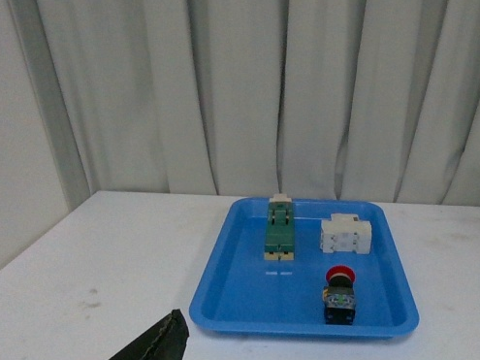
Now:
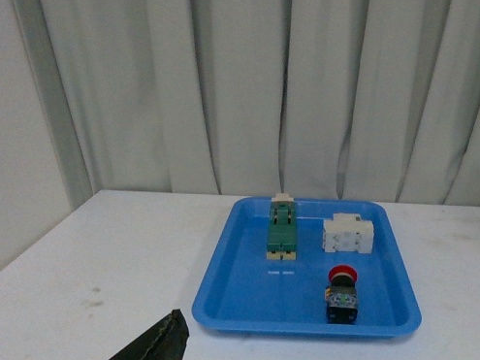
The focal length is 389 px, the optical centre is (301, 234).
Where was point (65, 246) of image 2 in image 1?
[62, 248]
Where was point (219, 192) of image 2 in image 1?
[217, 193]
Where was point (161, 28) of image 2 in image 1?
[158, 28]
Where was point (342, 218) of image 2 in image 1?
[340, 219]
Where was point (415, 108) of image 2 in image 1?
[413, 108]
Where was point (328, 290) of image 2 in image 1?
[325, 291]
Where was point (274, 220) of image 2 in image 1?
[272, 221]
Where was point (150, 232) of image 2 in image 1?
[148, 233]
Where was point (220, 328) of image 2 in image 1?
[218, 329]
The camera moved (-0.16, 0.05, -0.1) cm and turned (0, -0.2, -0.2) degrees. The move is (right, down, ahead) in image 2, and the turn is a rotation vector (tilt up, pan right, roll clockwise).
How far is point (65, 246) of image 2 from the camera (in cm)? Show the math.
Match in image 1: (62, 248)
Lens distortion: small
With the camera's turn undone = (62, 248) rotated by (0, 0.2, 0.2) degrees = (64, 247)
Parallax in x = 64 - 65 = -1 px, too small to triangulate
Depth ~ 60.1 cm
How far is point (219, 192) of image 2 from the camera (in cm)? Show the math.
Match in image 1: (217, 193)
Lens distortion: small
With the camera's turn undone = (217, 193) rotated by (0, 0.2, 0.2) degrees = (219, 193)
Parallax in y = 193 - 192 = 1 px, too small to triangulate
Depth ~ 76.0 cm
